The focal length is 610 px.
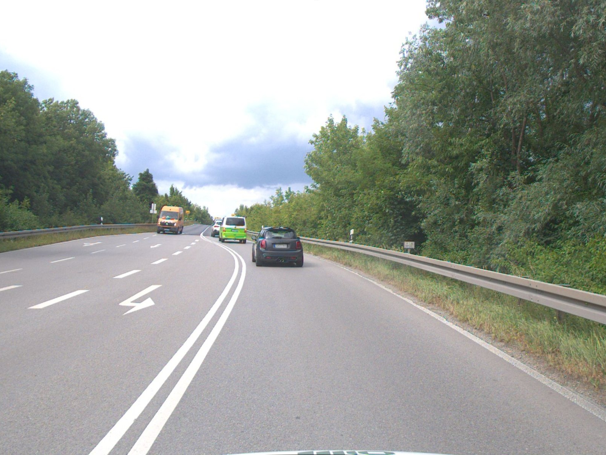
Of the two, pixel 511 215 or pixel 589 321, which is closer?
pixel 589 321

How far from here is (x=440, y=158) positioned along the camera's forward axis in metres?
22.2

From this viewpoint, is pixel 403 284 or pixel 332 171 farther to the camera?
pixel 332 171

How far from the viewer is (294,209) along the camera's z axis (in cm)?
4899

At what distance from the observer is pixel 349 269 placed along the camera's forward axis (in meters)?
20.7

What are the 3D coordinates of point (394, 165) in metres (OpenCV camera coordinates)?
(4.51, -2.89, 29.88)

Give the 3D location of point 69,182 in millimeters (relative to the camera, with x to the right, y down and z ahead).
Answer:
(-21290, -3869, 56137)

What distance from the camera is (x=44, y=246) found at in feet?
106

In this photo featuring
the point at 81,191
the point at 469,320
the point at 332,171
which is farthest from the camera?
the point at 81,191

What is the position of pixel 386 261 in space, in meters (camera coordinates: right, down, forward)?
(2.76, 1.08, 20.22)

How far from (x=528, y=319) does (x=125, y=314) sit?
634 cm

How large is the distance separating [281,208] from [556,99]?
3898 centimetres

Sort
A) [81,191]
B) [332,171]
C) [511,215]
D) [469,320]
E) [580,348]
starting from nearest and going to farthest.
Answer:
1. [580,348]
2. [469,320]
3. [511,215]
4. [332,171]
5. [81,191]

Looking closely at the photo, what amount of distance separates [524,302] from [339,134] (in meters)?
28.0

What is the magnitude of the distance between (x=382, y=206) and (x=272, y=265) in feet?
21.8

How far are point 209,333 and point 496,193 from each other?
13.2 metres

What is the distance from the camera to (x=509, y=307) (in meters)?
9.52

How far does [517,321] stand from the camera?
852 centimetres

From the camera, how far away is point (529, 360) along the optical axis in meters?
6.90

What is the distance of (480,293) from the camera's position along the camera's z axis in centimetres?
1076

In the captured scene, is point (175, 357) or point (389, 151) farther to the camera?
point (389, 151)

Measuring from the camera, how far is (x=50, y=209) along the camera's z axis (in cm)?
4407

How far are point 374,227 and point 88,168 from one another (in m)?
44.5
